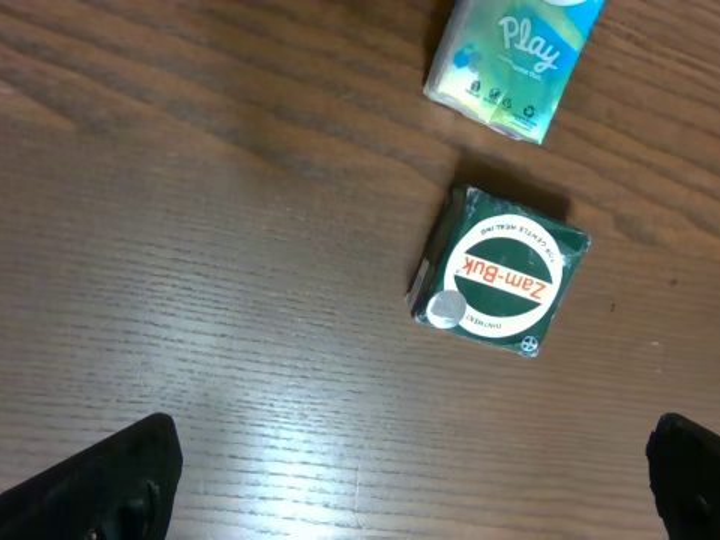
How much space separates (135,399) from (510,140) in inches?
8.01

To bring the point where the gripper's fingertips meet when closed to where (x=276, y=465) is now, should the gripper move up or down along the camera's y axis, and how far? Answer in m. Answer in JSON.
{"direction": "down", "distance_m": 0.061}

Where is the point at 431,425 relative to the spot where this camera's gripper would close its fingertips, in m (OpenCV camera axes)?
(0.028, 0.046, 0.152)

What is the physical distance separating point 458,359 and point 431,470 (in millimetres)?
63

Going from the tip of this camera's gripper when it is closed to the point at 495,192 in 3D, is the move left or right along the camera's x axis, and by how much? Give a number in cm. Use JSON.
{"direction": "right", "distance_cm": 5.5}

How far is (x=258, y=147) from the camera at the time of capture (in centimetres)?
20.5

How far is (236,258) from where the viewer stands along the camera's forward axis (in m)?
0.214

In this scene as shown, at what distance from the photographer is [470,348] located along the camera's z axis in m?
0.240

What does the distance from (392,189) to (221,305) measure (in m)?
0.090

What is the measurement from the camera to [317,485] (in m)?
0.245

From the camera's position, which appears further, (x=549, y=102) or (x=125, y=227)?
(x=125, y=227)

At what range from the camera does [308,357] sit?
229mm

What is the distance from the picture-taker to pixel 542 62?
0.587ft

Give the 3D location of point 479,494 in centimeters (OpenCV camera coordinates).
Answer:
(6.6, 12.3, 26.1)

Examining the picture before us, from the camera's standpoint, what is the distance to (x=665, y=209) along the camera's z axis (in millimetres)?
237

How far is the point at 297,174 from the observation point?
0.687 ft

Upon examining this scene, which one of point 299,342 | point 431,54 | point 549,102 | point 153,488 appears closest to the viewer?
point 153,488

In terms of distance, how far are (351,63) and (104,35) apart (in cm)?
9.2

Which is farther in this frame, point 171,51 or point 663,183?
point 663,183

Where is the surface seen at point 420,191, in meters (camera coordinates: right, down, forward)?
(0.028, -0.035, 0.218)

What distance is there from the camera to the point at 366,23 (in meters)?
0.199

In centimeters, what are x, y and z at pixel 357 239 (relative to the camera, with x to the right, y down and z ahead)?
(0.0, -1.4, 21.9)

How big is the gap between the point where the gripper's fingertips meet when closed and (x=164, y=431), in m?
0.046

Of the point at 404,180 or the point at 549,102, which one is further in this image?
the point at 404,180

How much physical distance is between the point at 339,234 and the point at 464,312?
2.53 inches

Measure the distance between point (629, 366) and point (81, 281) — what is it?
0.270 m

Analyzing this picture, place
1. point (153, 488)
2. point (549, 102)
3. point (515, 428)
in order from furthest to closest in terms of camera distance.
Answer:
point (515, 428), point (549, 102), point (153, 488)
